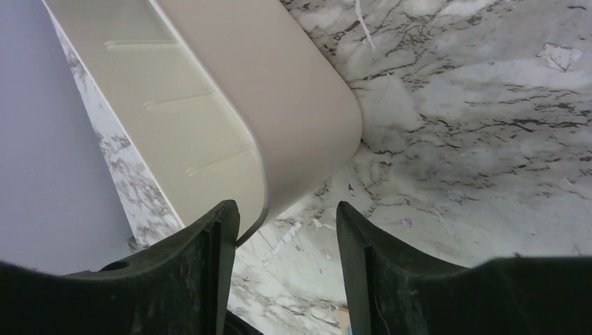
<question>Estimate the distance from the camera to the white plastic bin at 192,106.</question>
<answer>The distance between the lens and the white plastic bin at 192,106 is 20.7cm.</answer>
